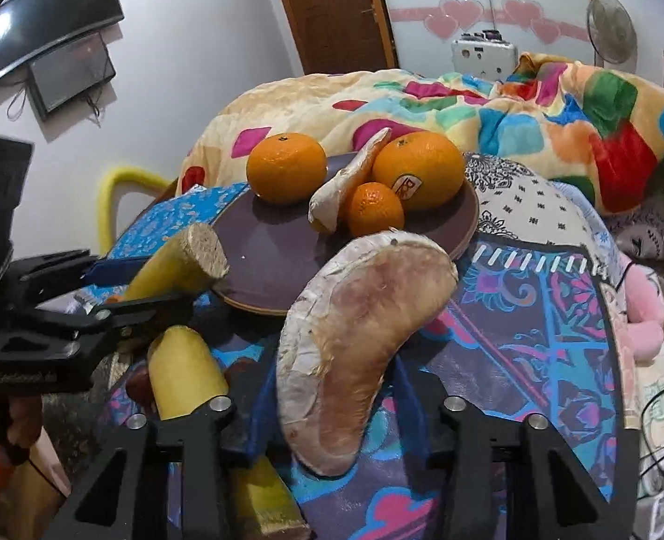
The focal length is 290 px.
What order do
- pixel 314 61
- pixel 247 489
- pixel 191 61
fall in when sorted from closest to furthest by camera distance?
pixel 247 489 → pixel 191 61 → pixel 314 61

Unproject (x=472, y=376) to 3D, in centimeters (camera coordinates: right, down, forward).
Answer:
(6.0, 4.5, 10.7)

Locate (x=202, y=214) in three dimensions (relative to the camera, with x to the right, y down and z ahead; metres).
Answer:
(-0.145, -0.063, 0.297)

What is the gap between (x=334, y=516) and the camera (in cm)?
7.8

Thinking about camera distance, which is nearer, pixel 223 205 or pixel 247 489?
pixel 247 489

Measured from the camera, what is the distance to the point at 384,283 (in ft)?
0.325

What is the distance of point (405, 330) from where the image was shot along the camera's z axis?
4.04 inches

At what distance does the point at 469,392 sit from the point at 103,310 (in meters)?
0.164

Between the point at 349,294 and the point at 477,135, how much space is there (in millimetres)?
428

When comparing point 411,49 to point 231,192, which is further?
point 411,49

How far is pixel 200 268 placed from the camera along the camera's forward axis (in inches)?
4.97

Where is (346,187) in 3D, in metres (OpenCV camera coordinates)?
(0.007, -0.044, 0.150)

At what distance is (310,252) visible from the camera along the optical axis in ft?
0.614

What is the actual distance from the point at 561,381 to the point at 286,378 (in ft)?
0.377

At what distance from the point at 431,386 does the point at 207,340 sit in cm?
12.8

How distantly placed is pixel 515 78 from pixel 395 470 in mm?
1157

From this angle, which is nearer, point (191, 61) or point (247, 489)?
point (247, 489)

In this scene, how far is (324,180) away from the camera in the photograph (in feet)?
0.805

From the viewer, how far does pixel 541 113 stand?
39.2 centimetres

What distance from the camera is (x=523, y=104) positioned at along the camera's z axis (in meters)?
0.412

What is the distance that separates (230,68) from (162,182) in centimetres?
103.9

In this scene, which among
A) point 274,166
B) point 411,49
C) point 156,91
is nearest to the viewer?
point 274,166

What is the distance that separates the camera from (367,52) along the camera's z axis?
1985 millimetres
